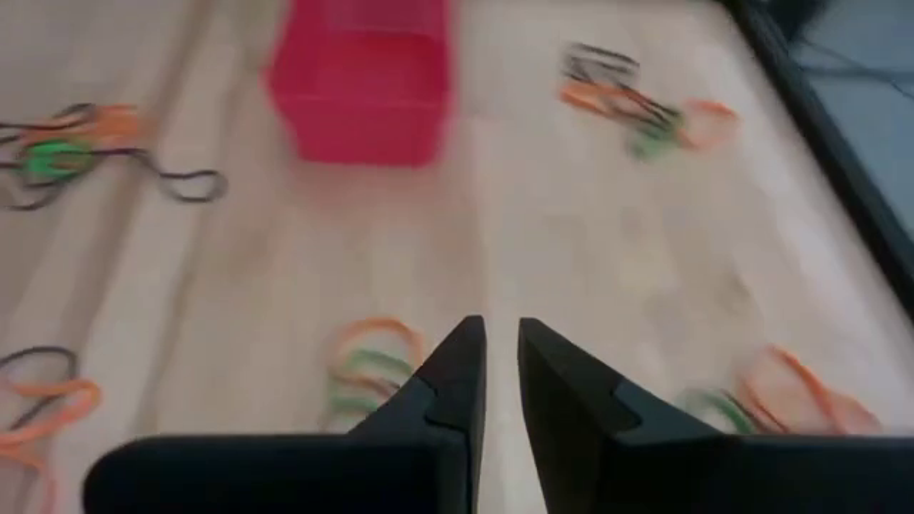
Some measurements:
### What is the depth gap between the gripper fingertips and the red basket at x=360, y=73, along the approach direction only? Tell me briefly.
About 34.4 centimeters along the axis.

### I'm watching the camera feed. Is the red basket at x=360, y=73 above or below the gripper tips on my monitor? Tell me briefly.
The red basket at x=360, y=73 appears above the gripper tips in the 2D image.

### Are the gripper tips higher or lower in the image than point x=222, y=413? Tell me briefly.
The gripper tips are higher in the image.

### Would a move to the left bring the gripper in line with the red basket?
Yes

